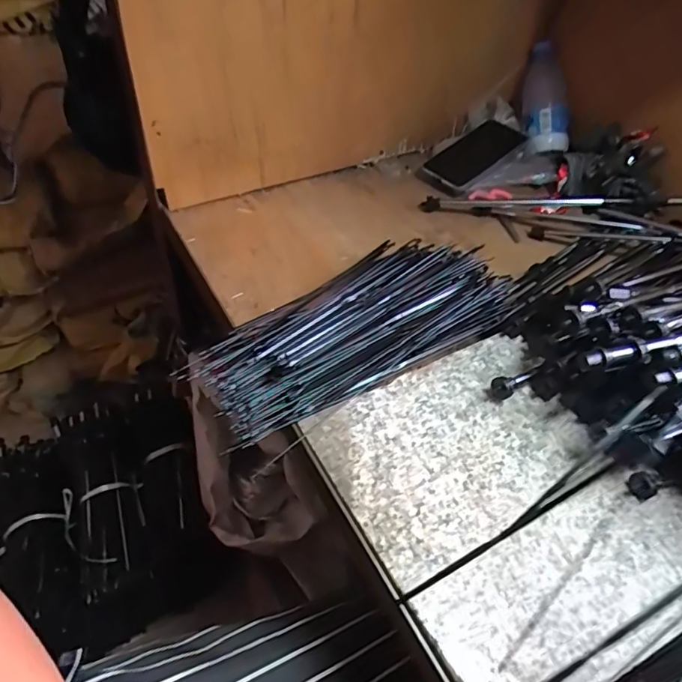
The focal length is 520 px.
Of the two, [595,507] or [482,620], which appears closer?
[482,620]

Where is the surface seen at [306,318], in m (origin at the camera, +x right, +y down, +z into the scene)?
(-0.033, -0.022, 0.492)

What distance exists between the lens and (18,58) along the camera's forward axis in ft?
2.920

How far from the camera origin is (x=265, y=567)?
88.4 centimetres

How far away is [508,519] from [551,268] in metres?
0.327

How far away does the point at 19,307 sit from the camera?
1.182 meters

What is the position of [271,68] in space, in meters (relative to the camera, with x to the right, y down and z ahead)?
(-0.083, -0.325, 0.622)

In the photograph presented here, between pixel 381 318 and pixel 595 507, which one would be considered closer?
pixel 595 507

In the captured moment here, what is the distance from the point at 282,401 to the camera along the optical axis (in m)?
0.432

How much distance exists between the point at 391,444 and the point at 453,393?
0.261 feet

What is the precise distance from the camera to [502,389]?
1.457ft

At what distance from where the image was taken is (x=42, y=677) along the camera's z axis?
29.5 cm

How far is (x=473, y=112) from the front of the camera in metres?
0.791

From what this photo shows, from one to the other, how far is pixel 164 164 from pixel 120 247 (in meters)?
0.578

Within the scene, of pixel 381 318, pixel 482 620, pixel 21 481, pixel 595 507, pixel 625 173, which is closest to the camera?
pixel 482 620

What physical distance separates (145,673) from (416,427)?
0.290m

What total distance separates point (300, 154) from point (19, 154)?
41.5 cm

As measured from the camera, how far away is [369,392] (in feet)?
1.482

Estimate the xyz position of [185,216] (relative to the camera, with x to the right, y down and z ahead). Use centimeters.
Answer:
(-19.7, -15.7, 66.1)

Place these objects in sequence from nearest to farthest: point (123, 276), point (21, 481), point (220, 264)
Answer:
point (220, 264) → point (21, 481) → point (123, 276)

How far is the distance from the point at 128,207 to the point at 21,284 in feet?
0.954

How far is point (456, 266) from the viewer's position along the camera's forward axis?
55.1 cm
